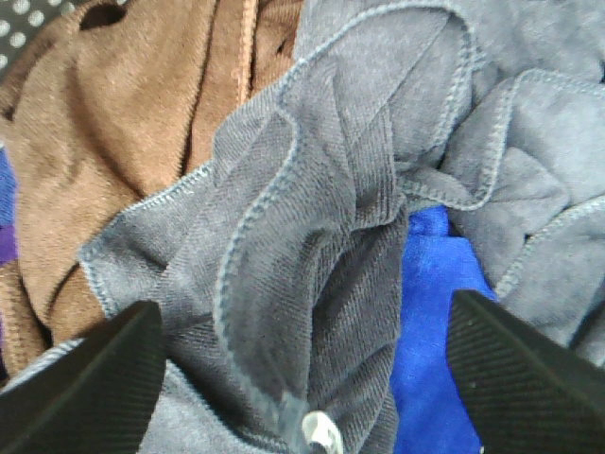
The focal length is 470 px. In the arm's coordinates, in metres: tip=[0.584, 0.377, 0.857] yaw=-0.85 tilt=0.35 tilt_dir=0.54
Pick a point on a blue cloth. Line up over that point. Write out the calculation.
Blue cloth: pixel (440, 262)
Spot straight below the gripper: (292, 304)
Gap right in the image ≈ 0.063 m
Gap up in the image ≈ 0.008 m
Image right, in the arm's axes = (cos(yaw), sin(yaw)) = (cos(-0.85), sin(-0.85)) = (0.660, -0.751)
Image up, in the arm's axes = (-sin(yaw), cos(yaw)) = (0.751, 0.660)
Move = gap right × image right + gap up × image up = 0.063 × (0.660, -0.751) + 0.008 × (0.751, 0.660) = (0.048, -0.042) m
Goal = tip + move = (0.584, 0.377) + (0.048, -0.042) = (0.632, 0.335) m
Distance to move = √(0.048² + (-0.042)²) = 0.064 m
Lined up before moving (within 0.02 m)? 0.064 ≥ 0.02, so no
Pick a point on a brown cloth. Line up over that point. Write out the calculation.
Brown cloth: pixel (116, 98)
Spot straight below the gripper: (292, 304)
Gap right in the image ≈ -0.065 m
Gap up in the image ≈ 0.070 m
Image right, in the arm's axes = (cos(yaw), sin(yaw)) = (cos(-0.85), sin(-0.85)) = (0.660, -0.751)
Image up, in the arm's axes = (-sin(yaw), cos(yaw)) = (0.751, 0.660)
Move = gap right × image right + gap up × image up = -0.065 × (0.660, -0.751) + 0.070 × (0.751, 0.660) = (0.010, 0.095) m
Goal = tip + move = (0.584, 0.377) + (0.010, 0.095) = (0.594, 0.472) m
Distance to move = √(0.010² + 0.095²) = 0.096 m
Lined up before moving (within 0.02 m)? 0.096 ≥ 0.02, so no
